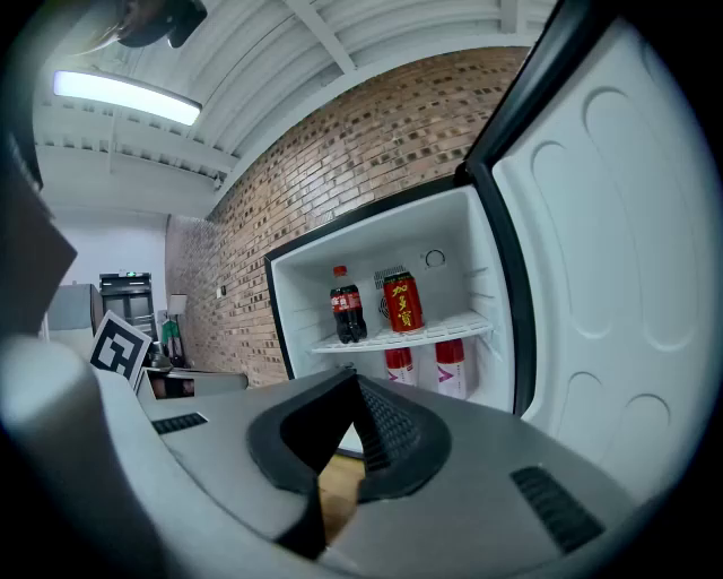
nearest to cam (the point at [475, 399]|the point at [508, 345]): the point at [508, 345]
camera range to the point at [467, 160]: 0.148 metres
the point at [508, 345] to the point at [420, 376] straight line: 0.270 metres
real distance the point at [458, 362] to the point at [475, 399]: 0.126 metres
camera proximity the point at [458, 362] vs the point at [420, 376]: the point at [458, 362]
